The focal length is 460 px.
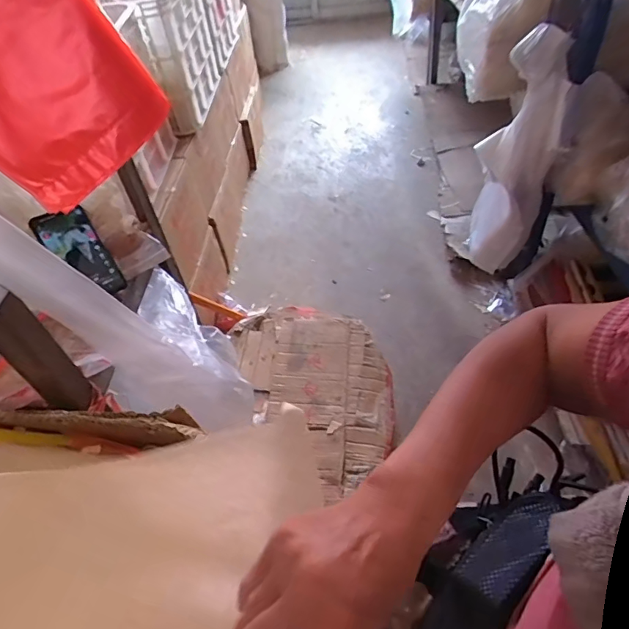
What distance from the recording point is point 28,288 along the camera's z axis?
420 mm

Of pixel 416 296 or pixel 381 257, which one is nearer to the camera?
pixel 416 296

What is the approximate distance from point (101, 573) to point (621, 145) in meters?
1.008

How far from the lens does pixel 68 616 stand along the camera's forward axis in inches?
12.92

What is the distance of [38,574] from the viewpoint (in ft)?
1.136

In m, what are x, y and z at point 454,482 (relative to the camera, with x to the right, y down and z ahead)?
(0.088, 0.105, 0.289)

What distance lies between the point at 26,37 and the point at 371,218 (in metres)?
1.430

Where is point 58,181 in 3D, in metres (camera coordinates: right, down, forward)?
(-0.155, -0.081, 0.280)

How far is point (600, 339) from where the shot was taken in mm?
293

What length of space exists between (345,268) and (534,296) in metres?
0.554

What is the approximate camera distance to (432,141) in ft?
5.902

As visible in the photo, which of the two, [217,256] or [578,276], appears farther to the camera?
[217,256]

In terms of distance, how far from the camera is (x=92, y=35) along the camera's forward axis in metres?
0.243

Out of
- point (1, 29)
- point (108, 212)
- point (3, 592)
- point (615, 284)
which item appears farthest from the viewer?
point (615, 284)

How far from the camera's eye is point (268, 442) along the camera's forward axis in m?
0.388

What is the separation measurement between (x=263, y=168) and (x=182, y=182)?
83.4cm

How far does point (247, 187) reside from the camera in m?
1.775

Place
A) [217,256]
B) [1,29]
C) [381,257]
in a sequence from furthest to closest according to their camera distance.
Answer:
[381,257]
[217,256]
[1,29]

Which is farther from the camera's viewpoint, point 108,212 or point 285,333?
point 285,333

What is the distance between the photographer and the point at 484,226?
115.4 centimetres

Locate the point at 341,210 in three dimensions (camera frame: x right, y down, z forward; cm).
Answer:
(9.7, -36.8, 162.4)

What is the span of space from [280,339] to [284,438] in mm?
702

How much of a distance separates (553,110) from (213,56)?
1028 mm
